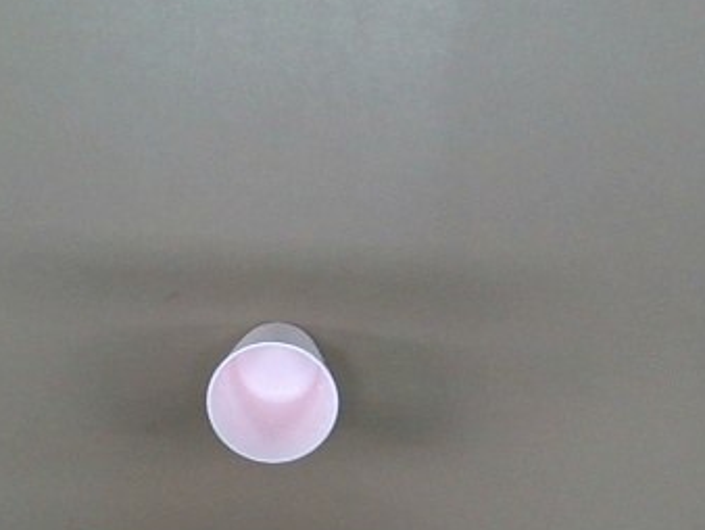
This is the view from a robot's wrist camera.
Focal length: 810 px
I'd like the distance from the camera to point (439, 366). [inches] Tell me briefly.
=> From the viewpoint of this photo, point (439, 366) is 21.7 inches away.
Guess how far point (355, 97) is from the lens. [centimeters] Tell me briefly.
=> Point (355, 97) sits 51.5 centimeters from the camera.
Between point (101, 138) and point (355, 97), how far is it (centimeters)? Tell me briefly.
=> Point (101, 138) lies at a distance from point (355, 97) of about 16.0 centimeters.
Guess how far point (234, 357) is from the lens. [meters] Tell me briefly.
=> Point (234, 357) appears at a camera distance of 0.524 meters.
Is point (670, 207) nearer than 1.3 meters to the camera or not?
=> yep
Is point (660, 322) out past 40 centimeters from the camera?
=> yep
